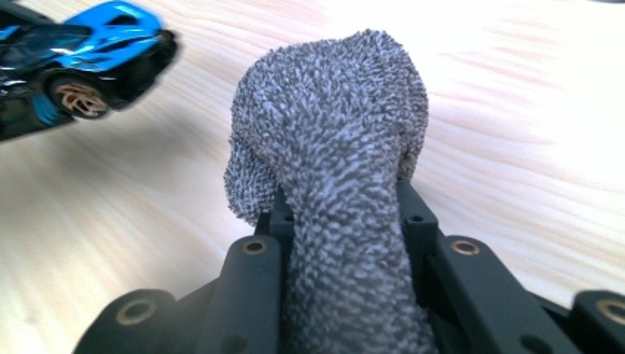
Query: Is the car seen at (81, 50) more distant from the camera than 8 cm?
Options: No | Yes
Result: Yes
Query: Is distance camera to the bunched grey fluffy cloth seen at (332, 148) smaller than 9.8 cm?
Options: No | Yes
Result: Yes
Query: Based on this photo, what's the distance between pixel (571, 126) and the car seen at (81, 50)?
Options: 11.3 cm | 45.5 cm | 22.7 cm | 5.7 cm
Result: 22.7 cm
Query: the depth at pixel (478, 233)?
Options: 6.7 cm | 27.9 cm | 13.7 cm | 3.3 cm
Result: 13.7 cm
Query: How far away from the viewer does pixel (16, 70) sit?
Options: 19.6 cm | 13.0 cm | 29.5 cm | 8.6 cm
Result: 13.0 cm
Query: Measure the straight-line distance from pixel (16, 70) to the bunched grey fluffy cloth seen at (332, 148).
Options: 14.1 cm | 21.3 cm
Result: 14.1 cm
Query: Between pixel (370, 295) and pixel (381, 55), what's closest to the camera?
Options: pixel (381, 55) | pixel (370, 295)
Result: pixel (370, 295)
